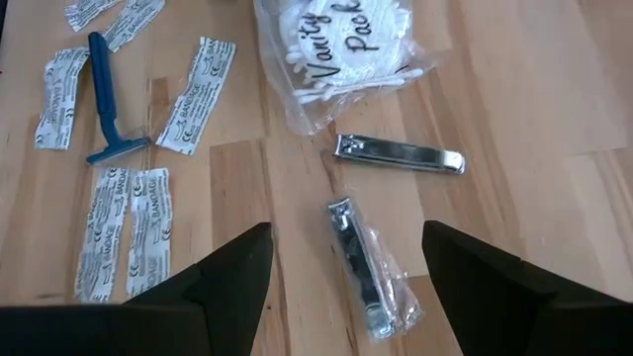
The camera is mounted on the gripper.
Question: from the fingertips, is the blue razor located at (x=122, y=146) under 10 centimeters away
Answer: No

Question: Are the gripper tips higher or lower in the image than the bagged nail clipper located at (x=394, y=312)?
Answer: Higher

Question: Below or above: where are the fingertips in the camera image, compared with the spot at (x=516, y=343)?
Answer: Above

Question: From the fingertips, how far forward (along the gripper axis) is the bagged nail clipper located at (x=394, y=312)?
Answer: About 4.2 centimeters

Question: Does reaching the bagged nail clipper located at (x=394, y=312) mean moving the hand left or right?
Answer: Right

